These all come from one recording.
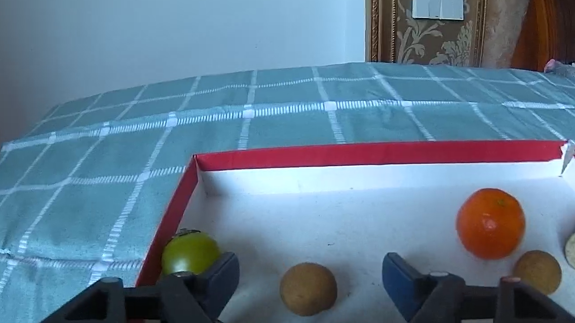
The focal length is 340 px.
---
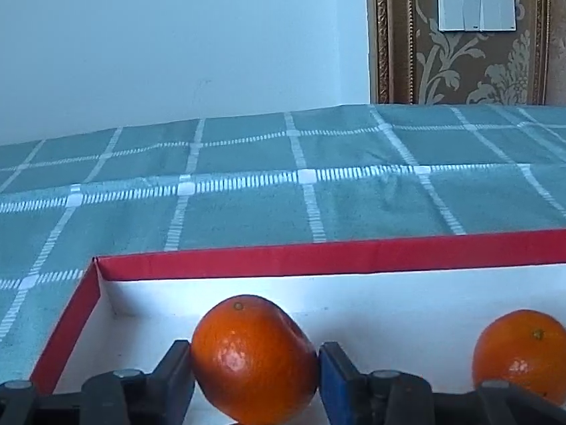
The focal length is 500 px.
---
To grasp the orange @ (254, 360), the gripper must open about 3.3 cm.
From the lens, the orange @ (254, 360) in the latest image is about 13.1 cm away.
